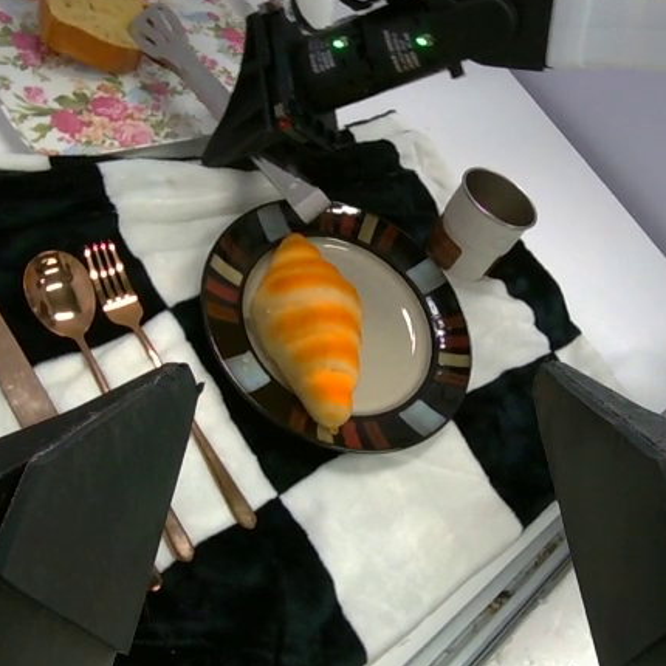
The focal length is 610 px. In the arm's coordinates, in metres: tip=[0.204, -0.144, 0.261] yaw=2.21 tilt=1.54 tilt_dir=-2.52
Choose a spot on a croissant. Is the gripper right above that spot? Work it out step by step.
Croissant: pixel (307, 315)
Where the gripper would land: (169, 585)
Gap right in the picture ≈ 0.049 m
Gap up in the picture ≈ 0.168 m
Picture right, in the arm's axes = (cos(yaw), sin(yaw)) = (cos(2.21), sin(2.21)) = (-0.597, 0.803)
Picture up, in the arm's axes = (-sin(yaw), cos(yaw)) = (-0.803, -0.597)
Move = gap right × picture right + gap up × picture up = 0.049 × (-0.597, 0.803) + 0.168 × (-0.803, -0.597) = (-0.164, -0.061) m
New position = tip + move = (0.204, -0.144) + (-0.164, -0.061) = (0.040, -0.205) m
Distance to move = √((-0.164)² + (-0.061)²) = 0.175 m
Lined up (within 0.02 m)? 0.175 ≥ 0.02, so no
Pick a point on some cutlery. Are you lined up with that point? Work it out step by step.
Cutlery: pixel (121, 307)
Where the gripper would land: (169, 585)
Gap right in the picture ≈ -0.067 m
Gap up in the picture ≈ 0.165 m
Picture right, in the arm's axes = (cos(yaw), sin(yaw)) = (cos(2.21), sin(2.21)) = (-0.597, 0.803)
Picture up, in the arm's axes = (-sin(yaw), cos(yaw)) = (-0.803, -0.597)
Move = gap right × picture right + gap up × picture up = -0.067 × (-0.597, 0.803) + 0.165 × (-0.803, -0.597) = (-0.092, -0.152) m
New position = tip + move = (0.204, -0.144) + (-0.092, -0.152) = (0.112, -0.296) m
Distance to move = √((-0.092)² + (-0.152)²) = 0.178 m
Lined up (within 0.02 m)? 0.178 ≥ 0.02, so no
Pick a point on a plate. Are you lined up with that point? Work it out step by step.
Plate: pixel (409, 392)
Where the gripper would land: (169, 585)
Gap right in the picture ≈ 0.150 m
Gap up in the picture ≈ 0.154 m
Picture right, in the arm's axes = (cos(yaw), sin(yaw)) = (cos(2.21), sin(2.21)) = (-0.597, 0.803)
Picture up, in the arm's axes = (-sin(yaw), cos(yaw)) = (-0.803, -0.597)
Move = gap right × picture right + gap up × picture up = 0.150 × (-0.597, 0.803) + 0.154 × (-0.803, -0.597) = (-0.213, 0.029) m
New position = tip + move = (0.204, -0.144) + (-0.213, 0.029) = (-0.009, -0.115) m
Distance to move = √((-0.213)² + 0.029²) = 0.215 m
Lined up (within 0.02 m)? 0.215 ≥ 0.02, so no
